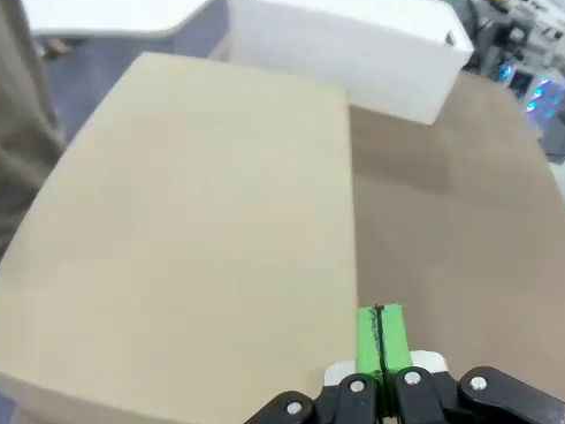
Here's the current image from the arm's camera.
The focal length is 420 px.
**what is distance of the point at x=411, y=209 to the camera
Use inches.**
The point at x=411, y=209 sits about 18.8 in away.

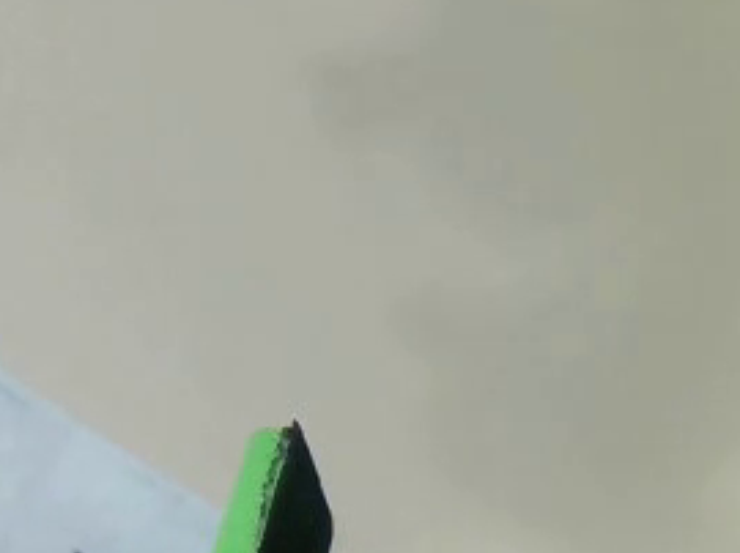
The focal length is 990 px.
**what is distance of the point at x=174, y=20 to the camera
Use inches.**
The point at x=174, y=20 sits about 14.2 in away.

